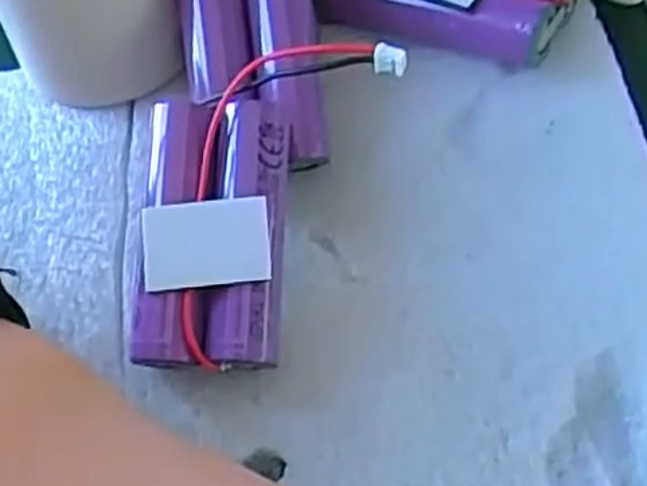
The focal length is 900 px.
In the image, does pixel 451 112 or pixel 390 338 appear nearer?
pixel 390 338

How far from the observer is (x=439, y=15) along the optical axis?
0.262 m

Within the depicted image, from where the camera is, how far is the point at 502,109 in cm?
25.6

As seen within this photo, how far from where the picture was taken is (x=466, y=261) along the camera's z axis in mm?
237

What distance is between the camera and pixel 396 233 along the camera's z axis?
0.242 metres

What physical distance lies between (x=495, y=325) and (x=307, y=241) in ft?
0.179

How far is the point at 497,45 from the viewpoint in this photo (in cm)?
26.0

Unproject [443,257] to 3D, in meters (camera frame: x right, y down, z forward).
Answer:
(0.032, 0.004, 0.237)

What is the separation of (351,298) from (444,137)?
5.5 cm

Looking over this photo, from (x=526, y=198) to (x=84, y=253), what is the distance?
0.396 feet

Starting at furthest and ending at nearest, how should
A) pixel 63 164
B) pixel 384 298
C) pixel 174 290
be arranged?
pixel 63 164 > pixel 384 298 > pixel 174 290

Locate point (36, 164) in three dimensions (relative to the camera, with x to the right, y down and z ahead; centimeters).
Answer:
(-8.3, -2.3, 25.7)

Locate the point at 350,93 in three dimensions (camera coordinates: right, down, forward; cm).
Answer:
(0.8, -4.4, 26.2)

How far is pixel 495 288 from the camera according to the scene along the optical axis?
232 millimetres

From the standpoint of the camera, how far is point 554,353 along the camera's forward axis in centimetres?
22.2

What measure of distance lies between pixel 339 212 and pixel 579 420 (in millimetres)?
82

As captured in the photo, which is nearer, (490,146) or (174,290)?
(174,290)

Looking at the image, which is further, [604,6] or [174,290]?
[604,6]

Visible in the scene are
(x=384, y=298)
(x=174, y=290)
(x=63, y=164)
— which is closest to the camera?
(x=174, y=290)

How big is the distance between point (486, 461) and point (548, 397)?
0.022m

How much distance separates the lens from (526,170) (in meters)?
0.247

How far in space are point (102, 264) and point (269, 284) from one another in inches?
2.11

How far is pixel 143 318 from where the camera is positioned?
21.4 cm
